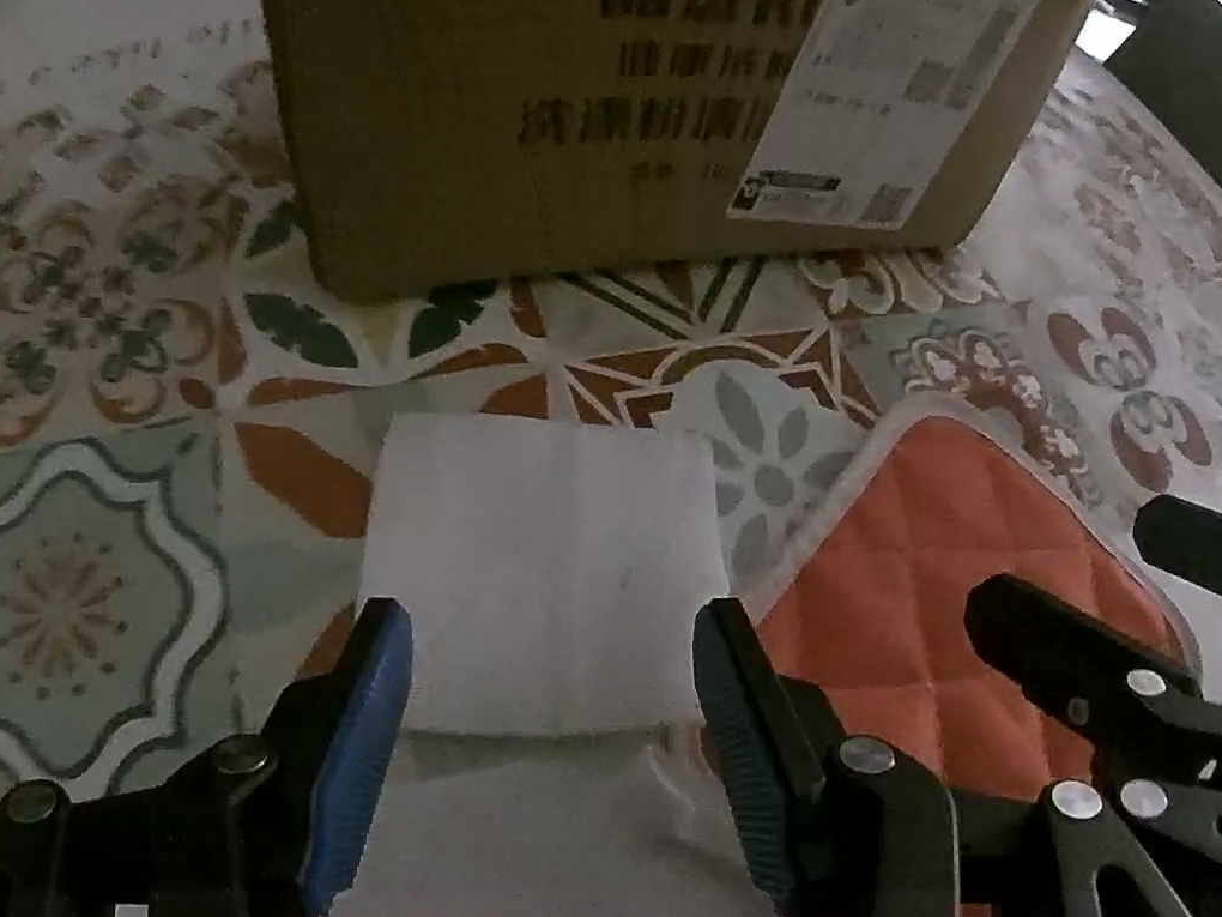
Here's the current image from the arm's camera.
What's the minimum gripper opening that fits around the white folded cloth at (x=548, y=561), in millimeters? Roughly 85 mm.
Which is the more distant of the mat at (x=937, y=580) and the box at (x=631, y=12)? It's the mat.
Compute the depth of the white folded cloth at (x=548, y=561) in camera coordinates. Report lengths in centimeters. I'd say 16.7 cm.
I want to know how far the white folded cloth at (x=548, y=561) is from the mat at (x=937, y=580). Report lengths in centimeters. The distance is about 10.2 cm.
